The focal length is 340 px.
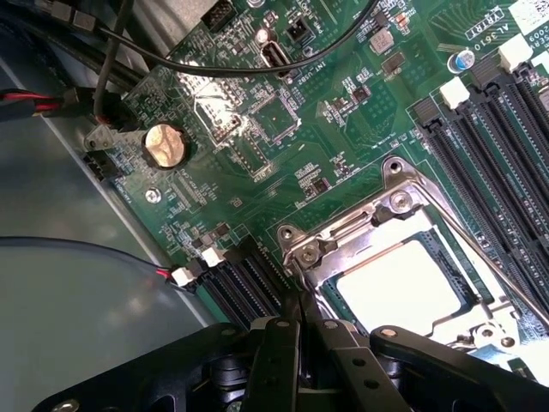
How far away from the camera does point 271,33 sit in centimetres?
12.9

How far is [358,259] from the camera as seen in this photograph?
0.488ft

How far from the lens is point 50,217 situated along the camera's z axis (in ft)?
0.458

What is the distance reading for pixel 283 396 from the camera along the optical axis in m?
0.071

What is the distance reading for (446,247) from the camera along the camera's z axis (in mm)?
141

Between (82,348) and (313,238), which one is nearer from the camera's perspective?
(82,348)

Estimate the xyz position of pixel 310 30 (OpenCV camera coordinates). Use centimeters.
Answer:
(1.4, -6.9, 12.9)

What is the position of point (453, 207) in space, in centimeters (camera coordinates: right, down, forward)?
(7.4, -0.1, 13.8)

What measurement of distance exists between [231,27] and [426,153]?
96 millimetres

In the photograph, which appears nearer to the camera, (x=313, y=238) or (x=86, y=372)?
(x=86, y=372)

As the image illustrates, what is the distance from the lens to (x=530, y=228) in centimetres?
13.3

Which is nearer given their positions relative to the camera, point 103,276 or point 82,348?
point 82,348

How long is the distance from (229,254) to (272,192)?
0.113 feet

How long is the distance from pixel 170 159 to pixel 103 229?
46 millimetres

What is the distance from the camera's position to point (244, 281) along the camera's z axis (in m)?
0.169

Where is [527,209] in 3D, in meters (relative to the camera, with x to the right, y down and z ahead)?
(0.100, 0.000, 0.131)

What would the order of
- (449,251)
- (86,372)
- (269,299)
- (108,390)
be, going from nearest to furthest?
(108,390) → (86,372) → (449,251) → (269,299)

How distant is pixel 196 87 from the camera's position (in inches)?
5.93

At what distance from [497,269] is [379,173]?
64 mm

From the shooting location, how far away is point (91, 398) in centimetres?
7.3

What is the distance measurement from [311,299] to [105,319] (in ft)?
0.279

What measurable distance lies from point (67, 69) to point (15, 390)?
0.156 m

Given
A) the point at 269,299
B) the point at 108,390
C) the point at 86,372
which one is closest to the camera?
the point at 108,390
